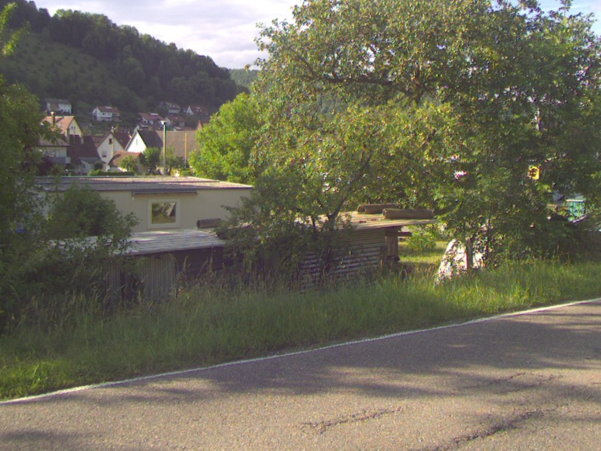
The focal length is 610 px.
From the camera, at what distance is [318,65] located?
12321 millimetres

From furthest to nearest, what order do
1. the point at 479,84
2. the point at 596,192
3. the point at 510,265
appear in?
1. the point at 596,192
2. the point at 479,84
3. the point at 510,265

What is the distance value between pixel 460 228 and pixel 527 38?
4163 millimetres

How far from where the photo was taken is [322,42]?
12.3 m

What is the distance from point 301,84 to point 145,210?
6.85 meters

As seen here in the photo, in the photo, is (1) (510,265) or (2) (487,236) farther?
(2) (487,236)

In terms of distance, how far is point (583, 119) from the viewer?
11.6 m

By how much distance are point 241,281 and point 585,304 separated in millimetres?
4323

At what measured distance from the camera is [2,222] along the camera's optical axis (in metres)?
6.29

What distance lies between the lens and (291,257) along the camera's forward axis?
28.1ft

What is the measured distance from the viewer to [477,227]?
14.0 m

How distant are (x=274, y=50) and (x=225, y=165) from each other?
2958 cm

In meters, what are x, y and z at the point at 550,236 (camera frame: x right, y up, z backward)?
(4.49, -0.17, -11.61)

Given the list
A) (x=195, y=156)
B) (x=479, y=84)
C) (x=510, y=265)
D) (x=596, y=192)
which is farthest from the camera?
(x=195, y=156)

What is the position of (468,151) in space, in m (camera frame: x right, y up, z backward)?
(3.22, 1.40, -12.11)

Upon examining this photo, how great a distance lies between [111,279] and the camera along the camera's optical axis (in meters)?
8.33

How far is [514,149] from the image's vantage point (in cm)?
1360

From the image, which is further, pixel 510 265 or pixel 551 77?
pixel 551 77

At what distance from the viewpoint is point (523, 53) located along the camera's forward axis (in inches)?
492

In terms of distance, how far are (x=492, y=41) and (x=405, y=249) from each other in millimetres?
10040

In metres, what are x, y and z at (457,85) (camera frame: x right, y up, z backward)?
(3.01, 2.61, -11.94)

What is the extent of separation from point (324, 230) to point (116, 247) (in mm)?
3733
